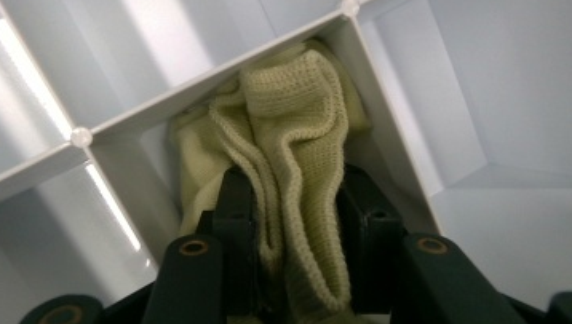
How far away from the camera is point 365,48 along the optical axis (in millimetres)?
75

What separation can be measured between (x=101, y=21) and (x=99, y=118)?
3.1cm

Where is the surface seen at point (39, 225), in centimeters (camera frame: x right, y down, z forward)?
(-8.4, 2.2, 11.2)

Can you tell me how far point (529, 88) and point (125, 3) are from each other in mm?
133

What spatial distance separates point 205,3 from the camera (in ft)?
0.379

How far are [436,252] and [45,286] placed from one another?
125mm

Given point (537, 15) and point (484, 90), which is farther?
point (484, 90)

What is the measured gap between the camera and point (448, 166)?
0.474 ft

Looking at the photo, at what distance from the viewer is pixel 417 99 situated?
13.8 centimetres

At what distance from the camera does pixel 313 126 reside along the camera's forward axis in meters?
0.075

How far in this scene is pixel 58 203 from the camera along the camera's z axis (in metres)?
0.112

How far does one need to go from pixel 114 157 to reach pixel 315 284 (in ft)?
0.177

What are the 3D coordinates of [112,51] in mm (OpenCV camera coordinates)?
(-57, -36, 110)

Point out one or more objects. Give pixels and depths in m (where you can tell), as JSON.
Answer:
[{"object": "pale yellow knitted cloth", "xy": [286, 125]}, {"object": "white dividers", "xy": [77, 138], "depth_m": 0.063}]

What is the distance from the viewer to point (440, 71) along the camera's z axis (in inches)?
5.47

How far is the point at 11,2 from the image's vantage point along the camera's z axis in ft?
0.335

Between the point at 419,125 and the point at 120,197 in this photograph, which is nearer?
the point at 120,197
